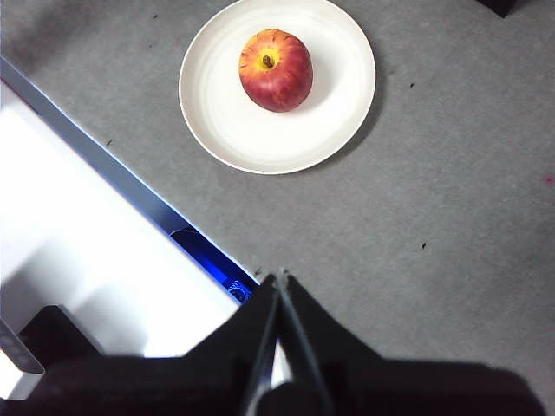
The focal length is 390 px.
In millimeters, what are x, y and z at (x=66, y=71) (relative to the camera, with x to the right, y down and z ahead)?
(-251, -156, 453)

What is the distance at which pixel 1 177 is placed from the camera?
1.432 ft

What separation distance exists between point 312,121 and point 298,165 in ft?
0.17

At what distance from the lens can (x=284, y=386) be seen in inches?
2.43

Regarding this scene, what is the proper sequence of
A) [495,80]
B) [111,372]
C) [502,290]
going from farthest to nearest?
[495,80] → [502,290] → [111,372]

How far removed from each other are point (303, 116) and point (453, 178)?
0.16 m

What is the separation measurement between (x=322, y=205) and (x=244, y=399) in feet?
1.08

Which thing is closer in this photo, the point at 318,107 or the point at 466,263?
the point at 466,263

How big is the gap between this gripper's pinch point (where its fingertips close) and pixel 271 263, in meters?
0.25

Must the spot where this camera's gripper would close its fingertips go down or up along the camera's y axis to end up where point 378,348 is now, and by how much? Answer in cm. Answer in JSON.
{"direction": "down", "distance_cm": 10.5}

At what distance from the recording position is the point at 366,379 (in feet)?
0.16

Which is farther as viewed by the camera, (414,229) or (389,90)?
(389,90)

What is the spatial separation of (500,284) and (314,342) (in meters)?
0.34

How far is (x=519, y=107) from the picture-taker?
38.6cm

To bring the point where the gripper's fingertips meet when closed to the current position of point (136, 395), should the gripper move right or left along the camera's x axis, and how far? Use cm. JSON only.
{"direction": "left", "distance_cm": 1.6}

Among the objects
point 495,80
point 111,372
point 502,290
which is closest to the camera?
point 111,372

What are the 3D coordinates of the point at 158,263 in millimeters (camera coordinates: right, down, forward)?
(-129, 57, 399)

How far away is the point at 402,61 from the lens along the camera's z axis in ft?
1.35

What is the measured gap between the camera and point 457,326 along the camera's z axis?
0.36m

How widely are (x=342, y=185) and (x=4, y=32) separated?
0.45m

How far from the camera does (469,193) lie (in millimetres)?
376

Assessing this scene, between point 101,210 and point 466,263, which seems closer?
point 466,263

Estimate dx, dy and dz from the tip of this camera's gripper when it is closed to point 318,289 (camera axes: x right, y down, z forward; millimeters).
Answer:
(33, 54, 242)

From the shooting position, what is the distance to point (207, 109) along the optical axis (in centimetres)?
41.6

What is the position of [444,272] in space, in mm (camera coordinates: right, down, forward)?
(149, 61, 366)

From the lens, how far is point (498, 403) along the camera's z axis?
43 mm

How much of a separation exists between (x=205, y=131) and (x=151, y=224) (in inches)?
4.45
